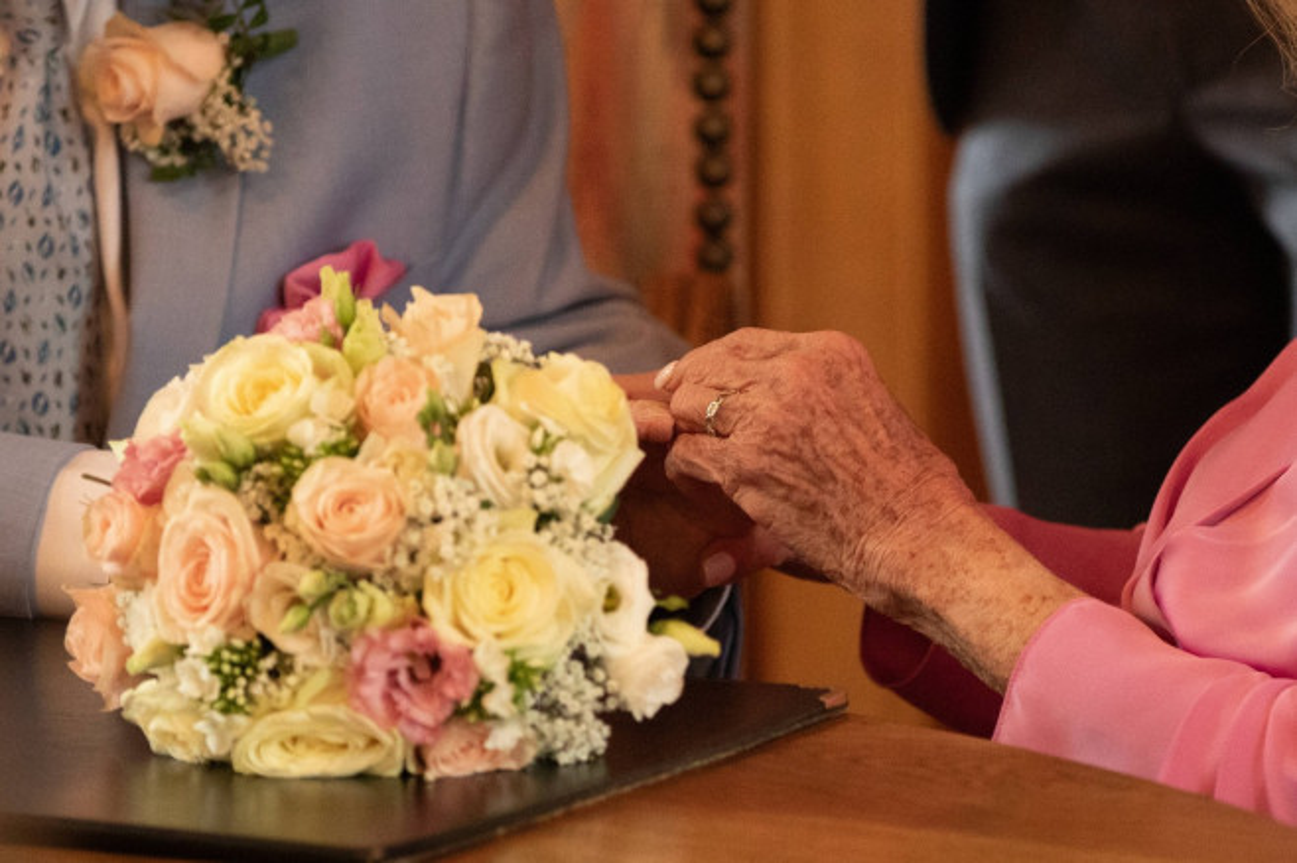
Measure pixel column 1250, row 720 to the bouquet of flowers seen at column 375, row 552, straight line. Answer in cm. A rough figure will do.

45 cm

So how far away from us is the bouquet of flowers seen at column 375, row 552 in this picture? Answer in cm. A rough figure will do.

105 cm

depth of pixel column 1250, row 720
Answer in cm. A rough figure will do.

122 cm

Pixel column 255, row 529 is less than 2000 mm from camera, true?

Yep

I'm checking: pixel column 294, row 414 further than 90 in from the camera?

Nope

